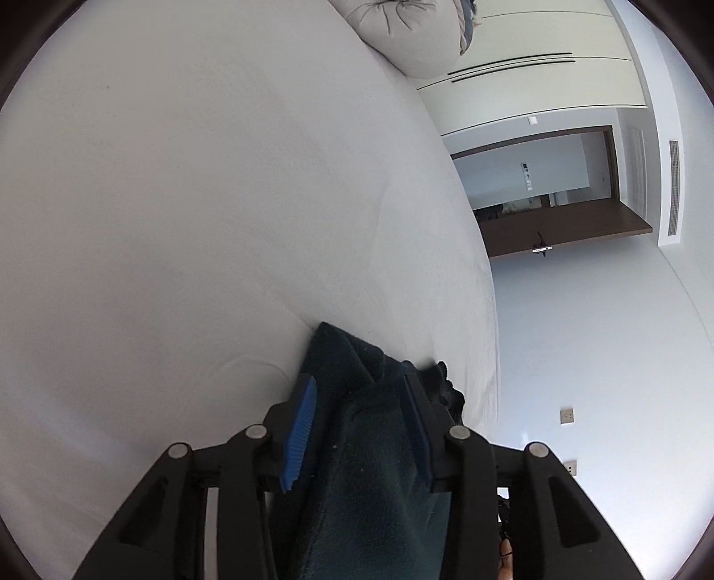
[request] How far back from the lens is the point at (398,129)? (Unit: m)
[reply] 0.424
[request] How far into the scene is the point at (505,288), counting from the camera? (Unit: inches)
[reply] 74.0
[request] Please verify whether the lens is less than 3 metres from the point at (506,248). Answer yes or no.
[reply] yes
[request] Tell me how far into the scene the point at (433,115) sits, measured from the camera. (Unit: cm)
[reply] 157.9
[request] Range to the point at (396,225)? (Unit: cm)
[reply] 30.3
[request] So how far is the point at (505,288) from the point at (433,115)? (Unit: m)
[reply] 1.423
